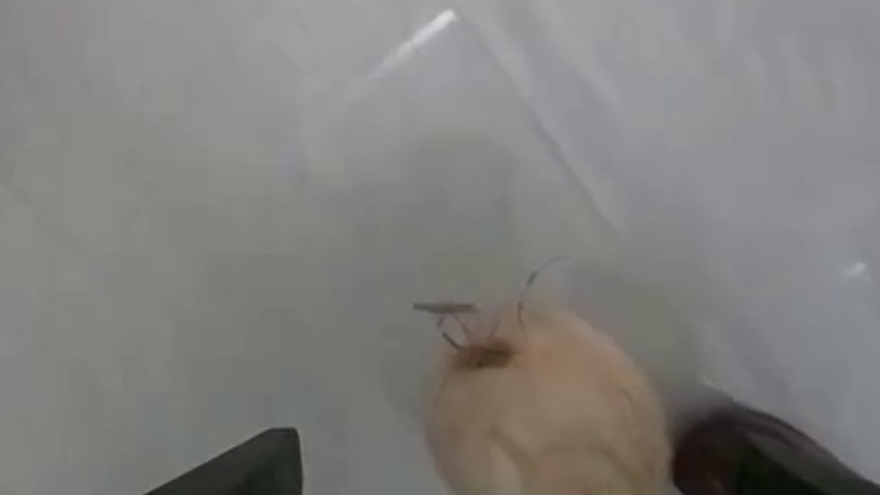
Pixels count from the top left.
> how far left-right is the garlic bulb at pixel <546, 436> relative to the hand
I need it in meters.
For the garlic bulb at pixel <546, 436>: 0.004 metres to the right.
